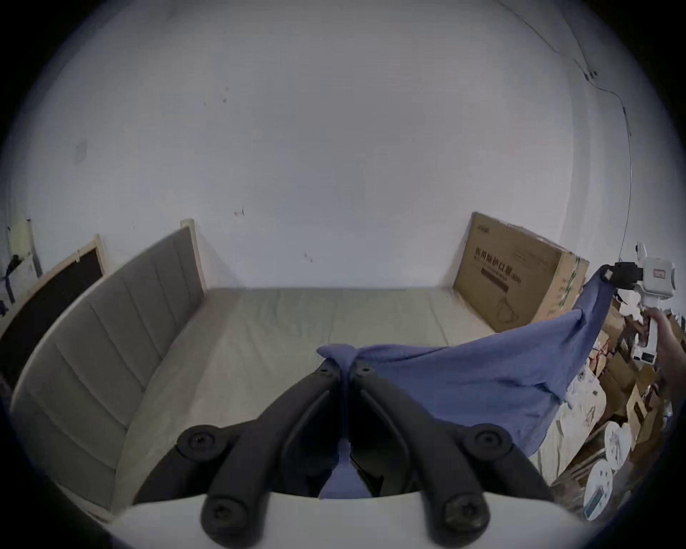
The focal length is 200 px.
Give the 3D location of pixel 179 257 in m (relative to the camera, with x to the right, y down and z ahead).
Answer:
(-0.712, -0.080, 0.693)

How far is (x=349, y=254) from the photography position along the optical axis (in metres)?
1.01

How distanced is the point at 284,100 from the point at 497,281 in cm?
131.3

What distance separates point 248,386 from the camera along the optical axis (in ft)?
1.67

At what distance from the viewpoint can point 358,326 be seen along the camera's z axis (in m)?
0.81

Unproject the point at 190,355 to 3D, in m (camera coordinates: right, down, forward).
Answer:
(-0.549, 0.285, 0.557)

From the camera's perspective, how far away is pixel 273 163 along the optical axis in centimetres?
76.2

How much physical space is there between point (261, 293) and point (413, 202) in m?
0.89

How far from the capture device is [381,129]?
29.57 inches

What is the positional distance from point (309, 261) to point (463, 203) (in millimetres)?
904

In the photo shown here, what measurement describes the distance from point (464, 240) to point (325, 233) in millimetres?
827

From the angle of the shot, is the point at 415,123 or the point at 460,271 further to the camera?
the point at 460,271

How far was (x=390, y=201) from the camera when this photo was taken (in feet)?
3.01

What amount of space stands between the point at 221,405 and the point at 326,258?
77.6 cm

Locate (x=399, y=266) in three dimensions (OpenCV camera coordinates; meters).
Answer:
(0.310, -0.052, 1.087)

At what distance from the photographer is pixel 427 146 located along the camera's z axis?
2.643ft

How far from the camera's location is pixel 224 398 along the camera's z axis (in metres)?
0.45

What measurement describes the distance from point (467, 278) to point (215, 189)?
4.723ft

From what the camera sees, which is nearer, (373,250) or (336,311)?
(336,311)

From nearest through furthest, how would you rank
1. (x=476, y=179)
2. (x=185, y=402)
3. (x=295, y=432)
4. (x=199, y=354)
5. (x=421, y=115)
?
(x=295, y=432), (x=185, y=402), (x=199, y=354), (x=421, y=115), (x=476, y=179)

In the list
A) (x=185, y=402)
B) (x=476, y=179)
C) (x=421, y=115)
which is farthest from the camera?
(x=476, y=179)

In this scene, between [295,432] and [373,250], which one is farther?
[373,250]

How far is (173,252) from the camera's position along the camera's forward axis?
647 millimetres
